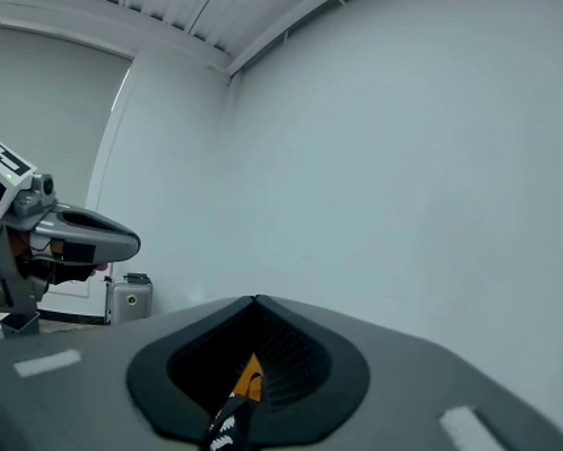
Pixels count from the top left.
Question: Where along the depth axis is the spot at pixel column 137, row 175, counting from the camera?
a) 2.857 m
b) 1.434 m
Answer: b) 1.434 m

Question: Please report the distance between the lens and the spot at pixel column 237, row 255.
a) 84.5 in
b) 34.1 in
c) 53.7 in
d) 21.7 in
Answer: c) 53.7 in

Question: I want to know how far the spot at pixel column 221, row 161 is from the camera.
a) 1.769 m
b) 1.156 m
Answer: a) 1.769 m

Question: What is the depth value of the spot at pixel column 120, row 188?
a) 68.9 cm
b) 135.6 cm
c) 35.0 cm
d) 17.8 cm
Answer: b) 135.6 cm

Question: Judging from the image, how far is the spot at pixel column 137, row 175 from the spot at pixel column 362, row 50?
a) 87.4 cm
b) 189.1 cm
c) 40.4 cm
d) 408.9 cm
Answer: b) 189.1 cm

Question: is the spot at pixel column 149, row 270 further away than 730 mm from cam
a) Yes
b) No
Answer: a) Yes

